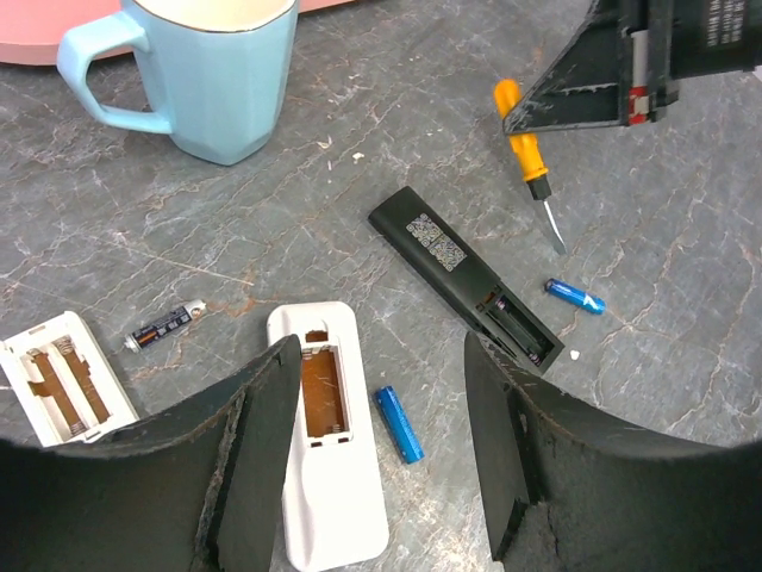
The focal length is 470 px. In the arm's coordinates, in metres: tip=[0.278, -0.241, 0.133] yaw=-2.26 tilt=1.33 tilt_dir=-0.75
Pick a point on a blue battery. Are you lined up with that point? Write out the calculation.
Blue battery: pixel (398, 423)
Where the gripper would land if lowered straight down: (332, 412)
Gap right in the image ≈ 0.037 m
Gap up in the image ≈ -0.003 m
Image right, in the arm's axes = (cos(yaw), sin(yaw)) = (cos(-2.26), sin(-2.26)) = (-0.636, -0.772)
Image up, in the arm's axes = (-sin(yaw), cos(yaw)) = (0.772, -0.636)
Move = gap right × image right + gap up × image up = 0.037 × (-0.636, -0.772) + (-0.003) × (0.772, -0.636) = (-0.026, -0.027) m
Target = tip + move = (0.278, -0.241) + (-0.026, -0.027) = (0.252, -0.268) m
Distance to move = √((-0.026)² + (-0.027)²) = 0.037 m
Lined up (within 0.02 m)? 0.037 ≥ 0.02, so no
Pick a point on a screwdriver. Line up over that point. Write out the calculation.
Screwdriver: pixel (525, 145)
Where the gripper would land if lowered straight down: (332, 412)
Gap right in the image ≈ 0.127 m
Gap up in the image ≈ 0.189 m
Image right, in the arm's axes = (cos(yaw), sin(yaw)) = (cos(-2.26), sin(-2.26)) = (-0.636, -0.772)
Image up, in the arm's axes = (-sin(yaw), cos(yaw)) = (0.772, -0.636)
Move = gap right × image right + gap up × image up = 0.127 × (-0.636, -0.772) + 0.189 × (0.772, -0.636) = (0.065, -0.218) m
Target = tip + move = (0.278, -0.241) + (0.065, -0.218) = (0.343, -0.459) m
Distance to move = √(0.065² + (-0.218)²) = 0.227 m
Lined up before the move (within 0.02 m)? 0.227 ≥ 0.02, so no
